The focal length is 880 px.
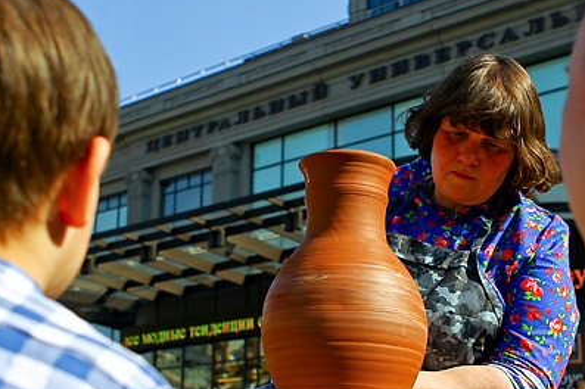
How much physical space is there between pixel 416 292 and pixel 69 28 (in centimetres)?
155

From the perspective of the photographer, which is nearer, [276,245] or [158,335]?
[276,245]

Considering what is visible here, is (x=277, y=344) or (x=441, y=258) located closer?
(x=277, y=344)

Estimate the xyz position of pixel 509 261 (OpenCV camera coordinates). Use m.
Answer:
(0.79, 0.24, 3.14)

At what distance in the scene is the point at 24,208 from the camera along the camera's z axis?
47.8 inches

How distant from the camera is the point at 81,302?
75.3 ft

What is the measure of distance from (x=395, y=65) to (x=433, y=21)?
1342 millimetres

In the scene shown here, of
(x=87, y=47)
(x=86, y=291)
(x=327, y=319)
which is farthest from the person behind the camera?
(x=86, y=291)

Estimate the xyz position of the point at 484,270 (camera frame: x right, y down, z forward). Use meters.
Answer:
(0.69, 0.28, 3.13)

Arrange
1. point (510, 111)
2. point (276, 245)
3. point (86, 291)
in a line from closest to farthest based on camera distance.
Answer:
point (510, 111) → point (276, 245) → point (86, 291)

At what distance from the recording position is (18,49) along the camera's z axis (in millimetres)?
1186

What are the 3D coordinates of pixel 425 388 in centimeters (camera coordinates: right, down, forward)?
(41, 60, 269)

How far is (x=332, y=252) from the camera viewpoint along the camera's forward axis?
2.47m

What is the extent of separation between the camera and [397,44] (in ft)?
65.9

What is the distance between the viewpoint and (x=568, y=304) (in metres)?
3.08

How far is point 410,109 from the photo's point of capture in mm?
3586

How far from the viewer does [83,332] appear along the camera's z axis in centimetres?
114

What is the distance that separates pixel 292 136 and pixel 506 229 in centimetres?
1877

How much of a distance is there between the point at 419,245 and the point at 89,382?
2320 mm

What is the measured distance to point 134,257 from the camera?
2038 centimetres

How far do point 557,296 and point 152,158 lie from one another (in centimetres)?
2221

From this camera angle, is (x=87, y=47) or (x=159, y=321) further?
(x=159, y=321)

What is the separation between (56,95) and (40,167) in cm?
10
